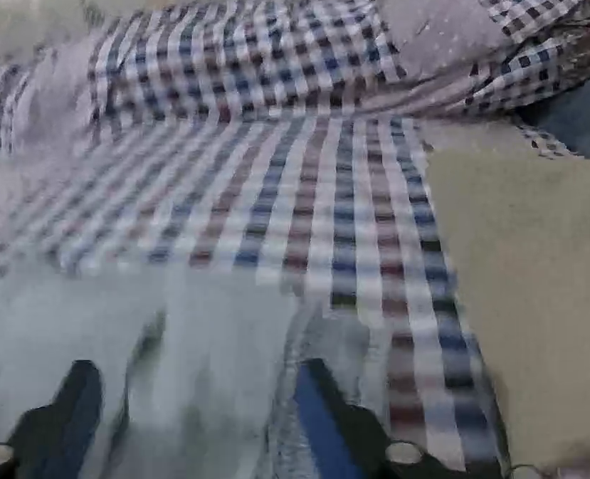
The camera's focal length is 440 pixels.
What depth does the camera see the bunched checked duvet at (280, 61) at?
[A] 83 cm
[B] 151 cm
A
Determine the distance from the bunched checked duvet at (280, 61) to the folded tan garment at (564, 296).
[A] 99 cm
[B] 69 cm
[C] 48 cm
B
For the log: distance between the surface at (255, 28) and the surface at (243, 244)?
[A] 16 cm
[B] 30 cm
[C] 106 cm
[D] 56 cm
D
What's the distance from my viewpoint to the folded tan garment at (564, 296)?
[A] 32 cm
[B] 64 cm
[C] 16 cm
A
